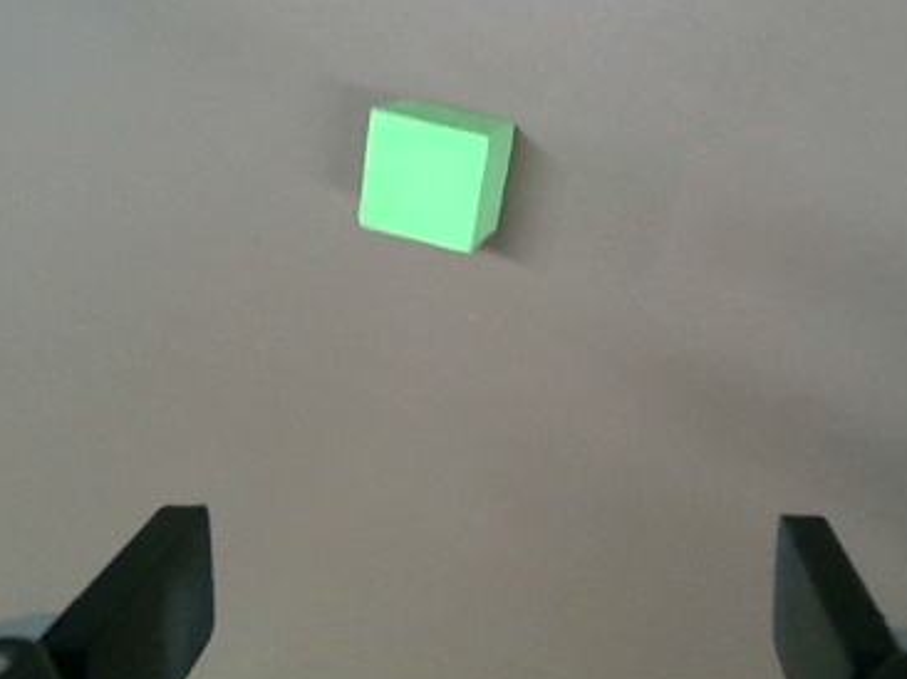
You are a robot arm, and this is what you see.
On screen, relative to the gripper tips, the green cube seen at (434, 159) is higher.
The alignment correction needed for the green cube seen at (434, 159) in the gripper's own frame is 4.9 centimeters left and 5.5 centimeters up.
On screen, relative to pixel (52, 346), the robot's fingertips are lower.
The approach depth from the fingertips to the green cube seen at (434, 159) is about 31.0 centimeters.
